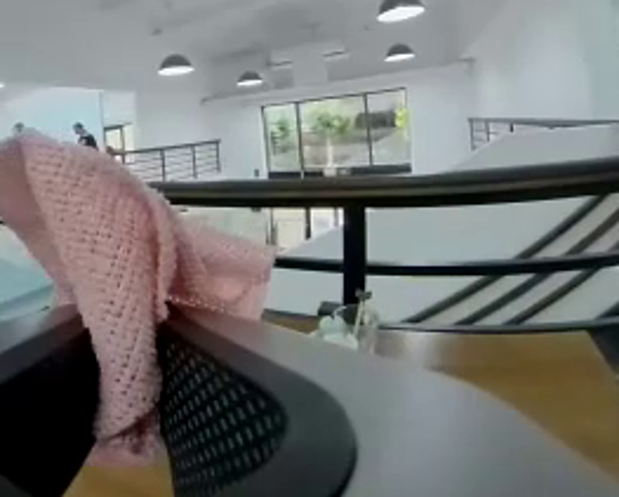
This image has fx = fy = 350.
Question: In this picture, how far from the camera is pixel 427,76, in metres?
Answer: ~6.855 metres

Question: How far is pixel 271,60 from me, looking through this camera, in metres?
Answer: ~6.553 metres

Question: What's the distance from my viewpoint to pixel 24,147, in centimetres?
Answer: ~7.3 centimetres

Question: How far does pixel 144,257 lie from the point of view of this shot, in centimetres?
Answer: ~9.4 centimetres

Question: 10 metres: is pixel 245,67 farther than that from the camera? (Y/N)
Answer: N

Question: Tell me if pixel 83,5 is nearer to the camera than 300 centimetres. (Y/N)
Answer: N

